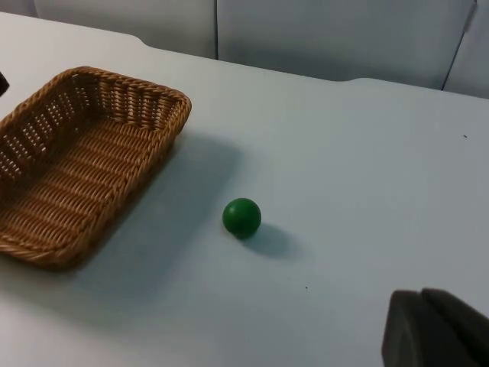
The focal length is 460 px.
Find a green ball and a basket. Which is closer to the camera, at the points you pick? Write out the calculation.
Green ball: pixel (241, 214), depth ≈ 51.6 cm
Basket: pixel (84, 143), depth ≈ 63.3 cm
Depths: 51.6 < 63.3
Closer: green ball
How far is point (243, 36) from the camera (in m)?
0.848
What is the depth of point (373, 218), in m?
0.568
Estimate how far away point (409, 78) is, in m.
0.810
